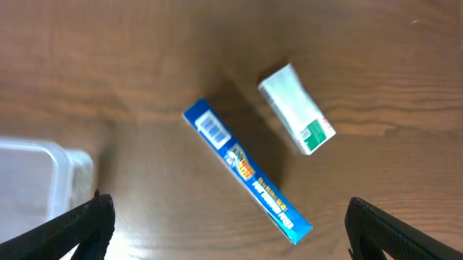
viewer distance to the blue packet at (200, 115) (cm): 22.1
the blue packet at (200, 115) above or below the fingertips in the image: above
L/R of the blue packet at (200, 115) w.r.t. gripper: left
